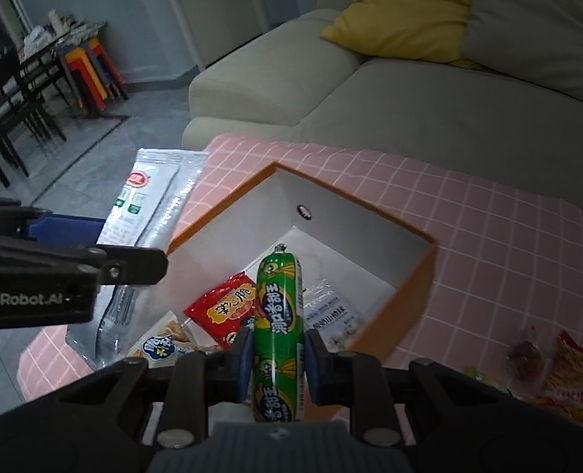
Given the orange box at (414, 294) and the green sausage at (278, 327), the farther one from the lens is the orange box.
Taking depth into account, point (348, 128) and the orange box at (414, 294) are 43.8 cm apart.
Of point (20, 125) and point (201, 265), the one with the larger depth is point (20, 125).
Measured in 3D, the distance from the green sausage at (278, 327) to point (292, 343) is 0.8 cm.
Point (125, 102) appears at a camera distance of 222.1 cm.
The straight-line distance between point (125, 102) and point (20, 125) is 164.2 cm.
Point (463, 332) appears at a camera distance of 34.1 cm.
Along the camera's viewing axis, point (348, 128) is 65.2 cm out.
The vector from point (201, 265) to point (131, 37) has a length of 234.0 cm.
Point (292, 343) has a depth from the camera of 13.3 cm.
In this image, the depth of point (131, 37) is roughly 196.4 cm.
